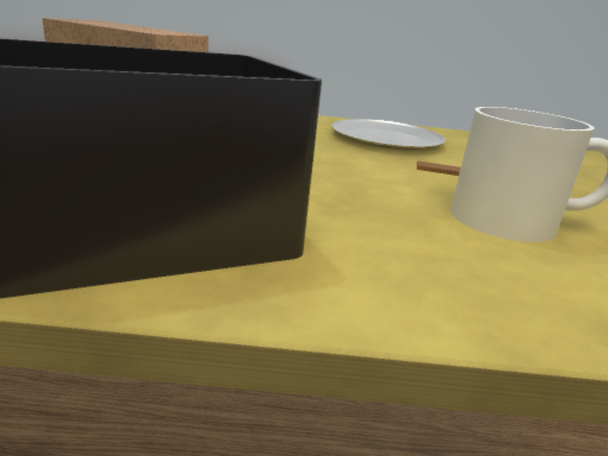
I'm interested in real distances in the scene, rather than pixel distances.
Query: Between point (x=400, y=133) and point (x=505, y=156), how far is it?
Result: 33.0 cm
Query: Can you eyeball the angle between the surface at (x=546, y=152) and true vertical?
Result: 0 deg
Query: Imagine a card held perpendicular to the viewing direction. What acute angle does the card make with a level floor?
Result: 66 deg
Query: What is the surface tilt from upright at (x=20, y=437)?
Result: 90 deg
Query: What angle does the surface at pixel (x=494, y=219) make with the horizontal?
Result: 90 deg
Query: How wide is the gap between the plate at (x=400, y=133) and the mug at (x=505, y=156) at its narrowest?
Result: 14.7 cm
